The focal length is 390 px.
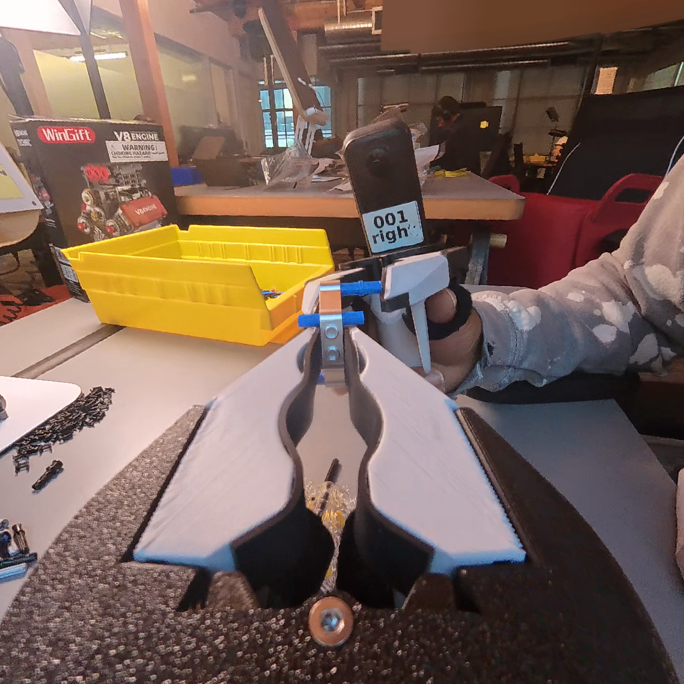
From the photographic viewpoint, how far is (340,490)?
240mm

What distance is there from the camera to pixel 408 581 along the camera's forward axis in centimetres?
6.9

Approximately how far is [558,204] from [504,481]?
1.080 m

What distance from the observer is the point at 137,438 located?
0.318 metres

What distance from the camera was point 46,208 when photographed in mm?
586

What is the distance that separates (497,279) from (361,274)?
1.054m

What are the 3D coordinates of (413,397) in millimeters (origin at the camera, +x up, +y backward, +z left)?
(-15, -100, -18)

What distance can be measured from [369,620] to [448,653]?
10 millimetres

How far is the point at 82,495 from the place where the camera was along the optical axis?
0.859 feet

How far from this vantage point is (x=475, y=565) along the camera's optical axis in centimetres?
6.0

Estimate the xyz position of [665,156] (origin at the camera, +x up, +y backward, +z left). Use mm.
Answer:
(477, -1076, -847)

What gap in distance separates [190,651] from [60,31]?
79.3 cm

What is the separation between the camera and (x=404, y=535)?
0.213ft

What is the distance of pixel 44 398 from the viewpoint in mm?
368

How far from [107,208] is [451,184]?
0.694 meters

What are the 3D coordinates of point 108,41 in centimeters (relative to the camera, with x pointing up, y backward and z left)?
(276.4, -386.3, 216.7)

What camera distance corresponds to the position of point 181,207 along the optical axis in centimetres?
74.1

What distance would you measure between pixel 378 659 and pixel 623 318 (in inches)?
15.06
